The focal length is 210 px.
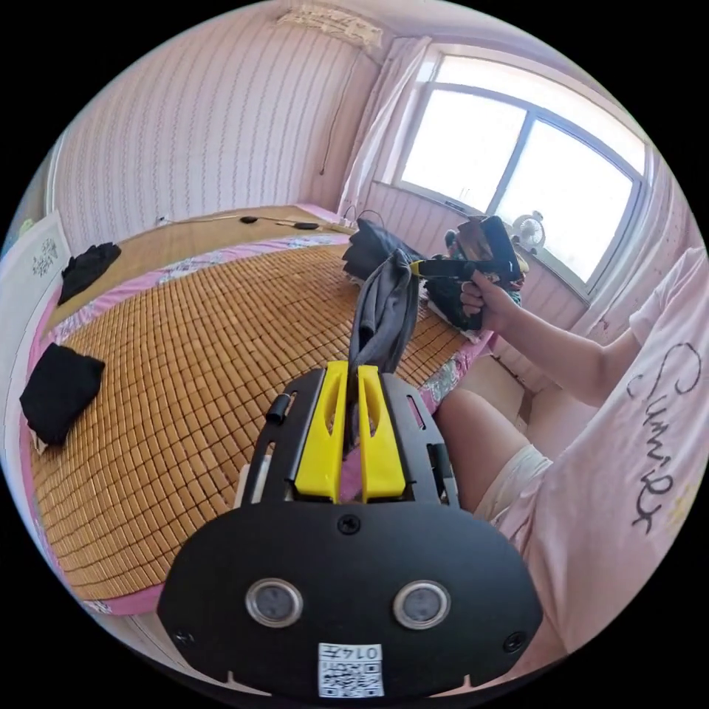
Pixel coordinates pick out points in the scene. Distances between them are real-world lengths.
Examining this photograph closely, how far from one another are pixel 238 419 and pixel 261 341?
268 millimetres

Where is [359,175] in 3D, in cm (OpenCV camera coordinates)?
(2.7, -223.3, 189.7)

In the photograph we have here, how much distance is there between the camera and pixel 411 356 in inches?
28.33

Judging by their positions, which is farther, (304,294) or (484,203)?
(484,203)

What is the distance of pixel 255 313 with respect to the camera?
690mm

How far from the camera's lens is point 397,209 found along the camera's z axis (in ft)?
6.582

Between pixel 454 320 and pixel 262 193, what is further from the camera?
pixel 262 193

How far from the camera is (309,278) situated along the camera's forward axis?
2.995 ft

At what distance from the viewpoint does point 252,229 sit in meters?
1.216

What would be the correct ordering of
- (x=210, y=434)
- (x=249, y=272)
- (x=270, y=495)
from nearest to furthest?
(x=270, y=495)
(x=210, y=434)
(x=249, y=272)

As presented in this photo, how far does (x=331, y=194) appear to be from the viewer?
2.106 meters

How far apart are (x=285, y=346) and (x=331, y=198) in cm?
253.8

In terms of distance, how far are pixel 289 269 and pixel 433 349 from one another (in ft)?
2.493

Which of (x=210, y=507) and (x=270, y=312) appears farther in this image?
(x=270, y=312)

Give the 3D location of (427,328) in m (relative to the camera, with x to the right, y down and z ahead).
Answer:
(0.301, -0.143, 0.856)

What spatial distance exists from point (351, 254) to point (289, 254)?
1.378 ft

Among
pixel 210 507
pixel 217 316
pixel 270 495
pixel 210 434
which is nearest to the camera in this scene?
pixel 270 495

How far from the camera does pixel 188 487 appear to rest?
0.307 meters

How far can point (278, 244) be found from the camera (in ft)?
3.618

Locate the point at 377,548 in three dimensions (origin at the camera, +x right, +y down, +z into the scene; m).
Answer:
(0.005, 0.048, 0.040)

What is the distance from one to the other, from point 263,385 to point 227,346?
0.192 meters

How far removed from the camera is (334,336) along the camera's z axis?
0.709 m

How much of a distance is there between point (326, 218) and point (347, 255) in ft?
3.842
